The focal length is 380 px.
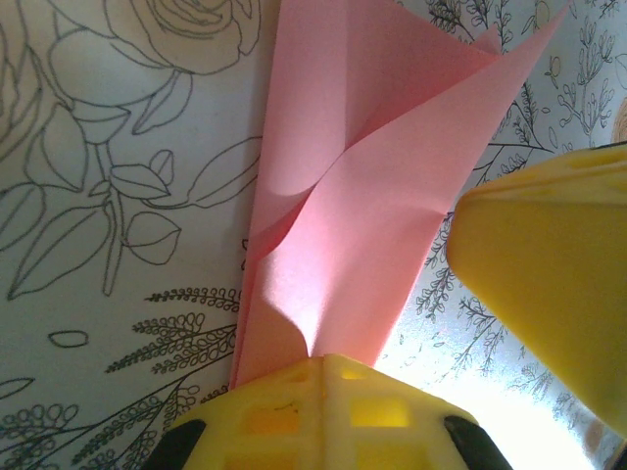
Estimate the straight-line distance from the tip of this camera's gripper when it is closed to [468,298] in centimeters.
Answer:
6.4

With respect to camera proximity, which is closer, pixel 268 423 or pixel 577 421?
pixel 268 423

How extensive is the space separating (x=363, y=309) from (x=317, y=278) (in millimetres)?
20

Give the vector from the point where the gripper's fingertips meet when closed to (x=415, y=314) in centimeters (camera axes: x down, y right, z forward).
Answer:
(-1.0, 2.8, 2.1)

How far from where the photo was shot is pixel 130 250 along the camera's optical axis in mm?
65

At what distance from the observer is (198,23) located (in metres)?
0.065

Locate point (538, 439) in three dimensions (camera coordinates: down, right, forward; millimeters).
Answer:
(106, 115, 196)

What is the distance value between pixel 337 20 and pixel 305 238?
46 mm

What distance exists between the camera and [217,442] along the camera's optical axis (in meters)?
0.058

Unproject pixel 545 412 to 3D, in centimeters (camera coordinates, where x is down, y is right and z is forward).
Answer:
(9.2, 11.9, 19.6)

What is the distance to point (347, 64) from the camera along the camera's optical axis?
0.267 ft

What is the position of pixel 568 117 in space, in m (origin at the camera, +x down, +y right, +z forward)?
(-0.048, 0.101, 0.152)

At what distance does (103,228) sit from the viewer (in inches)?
2.42

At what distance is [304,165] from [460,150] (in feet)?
0.174

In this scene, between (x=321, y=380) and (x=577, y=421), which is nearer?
(x=321, y=380)

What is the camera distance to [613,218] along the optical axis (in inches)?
1.98

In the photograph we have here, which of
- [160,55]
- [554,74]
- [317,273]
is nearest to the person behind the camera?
[160,55]

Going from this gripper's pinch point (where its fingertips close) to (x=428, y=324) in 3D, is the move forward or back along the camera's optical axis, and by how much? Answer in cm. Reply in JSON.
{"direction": "forward", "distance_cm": 2.6}

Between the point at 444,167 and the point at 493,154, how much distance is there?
0.031m

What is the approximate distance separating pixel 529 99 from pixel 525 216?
94mm

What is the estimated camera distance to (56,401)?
6.2 cm

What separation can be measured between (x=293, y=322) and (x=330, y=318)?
0.011 metres

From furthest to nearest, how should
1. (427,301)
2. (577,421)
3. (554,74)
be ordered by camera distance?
(577,421)
(554,74)
(427,301)

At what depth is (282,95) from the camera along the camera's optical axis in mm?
75

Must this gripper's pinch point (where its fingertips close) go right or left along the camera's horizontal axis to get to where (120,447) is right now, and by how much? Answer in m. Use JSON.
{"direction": "left", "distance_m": 0.038}

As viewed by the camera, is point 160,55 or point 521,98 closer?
point 160,55

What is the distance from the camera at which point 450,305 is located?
0.410 ft
